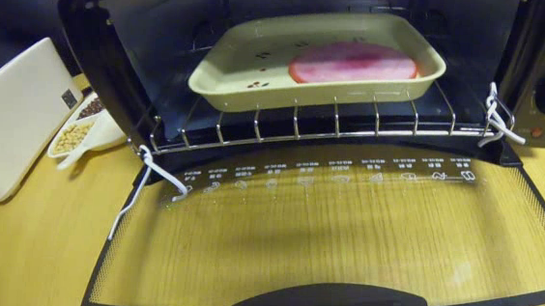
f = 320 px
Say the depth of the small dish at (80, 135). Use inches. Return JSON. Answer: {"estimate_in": 12.8}
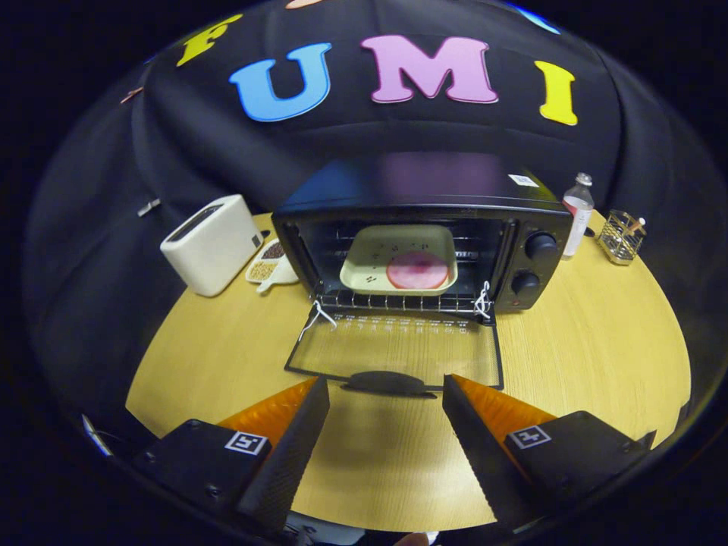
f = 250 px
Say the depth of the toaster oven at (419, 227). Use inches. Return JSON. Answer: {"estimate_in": 14.1}
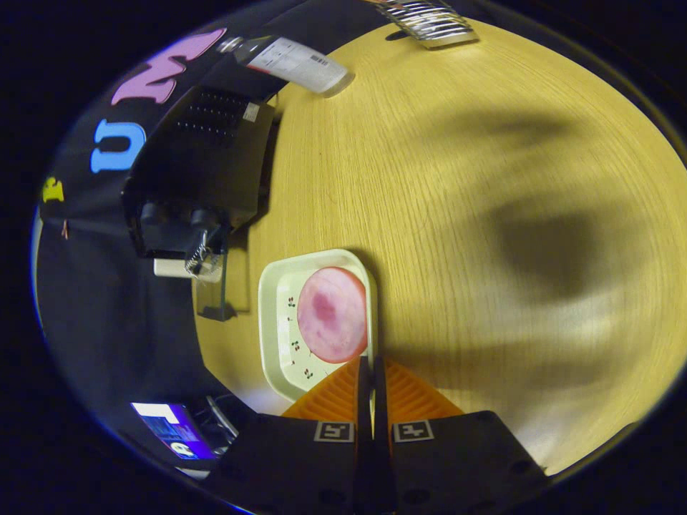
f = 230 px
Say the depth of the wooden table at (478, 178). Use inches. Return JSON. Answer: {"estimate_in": 4.4}
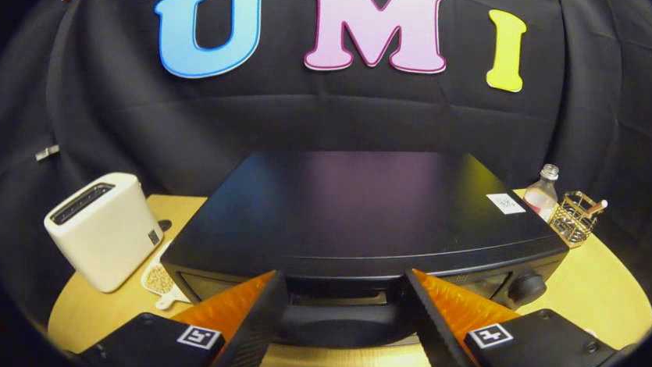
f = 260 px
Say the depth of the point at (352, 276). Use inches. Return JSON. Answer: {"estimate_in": 5.8}
